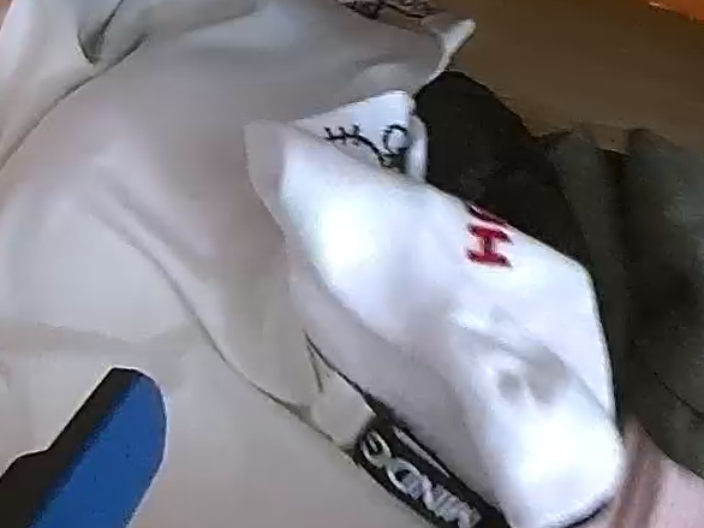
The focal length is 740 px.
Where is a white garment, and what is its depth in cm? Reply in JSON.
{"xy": [435, 304], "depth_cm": 15.2}
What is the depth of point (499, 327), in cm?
15.2
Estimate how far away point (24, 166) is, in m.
0.21
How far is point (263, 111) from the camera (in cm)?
22.6
